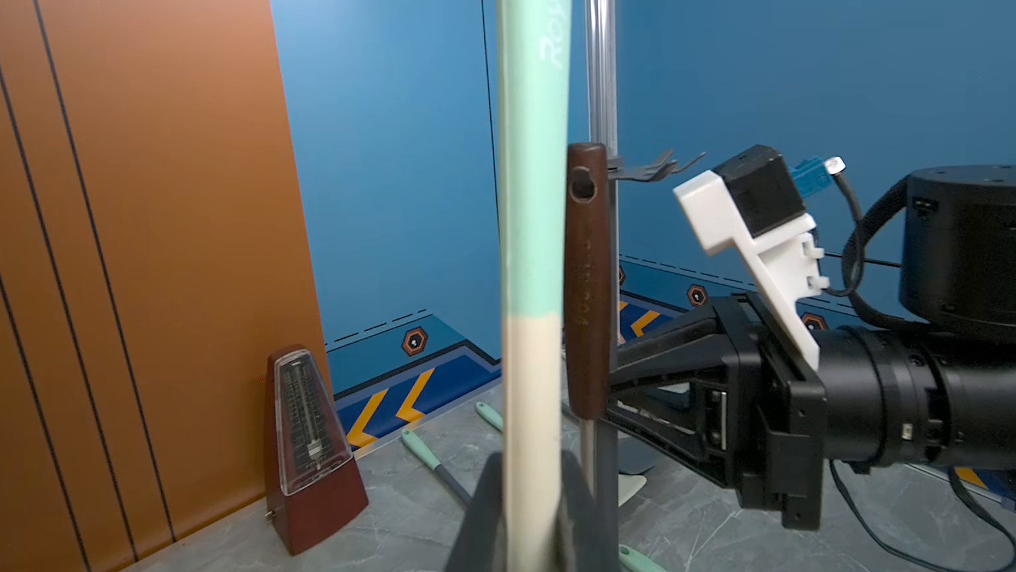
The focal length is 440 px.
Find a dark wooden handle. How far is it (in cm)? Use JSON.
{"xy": [588, 239], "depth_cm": 17.6}
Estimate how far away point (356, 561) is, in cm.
47.4
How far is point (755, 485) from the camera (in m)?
0.193
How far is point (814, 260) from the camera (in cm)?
20.3
